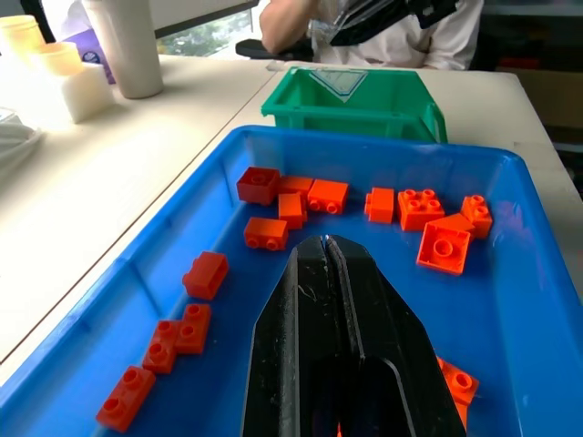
Query: Estimate the true distance between the person located at x=387, y=55 and the bricks located at x=265, y=233.
Options: 14.6 inches | 29.3 inches | 7.3 inches
Result: 29.3 inches
Query: depth from camera for the person located at x=387, y=55
Options: 13.4 inches | 8.5 inches | 21.1 inches | 33.1 inches
Result: 33.1 inches
Query: Say which is more distant from the camera: the point at x=14, y=275 or the point at x=189, y=285.
Options: the point at x=189, y=285 | the point at x=14, y=275
Result: the point at x=14, y=275
Query: What is the depth value of the point at x=30, y=382?
Options: 0.9 inches | 5.8 inches | 3.1 inches | 1.6 inches
Result: 5.8 inches
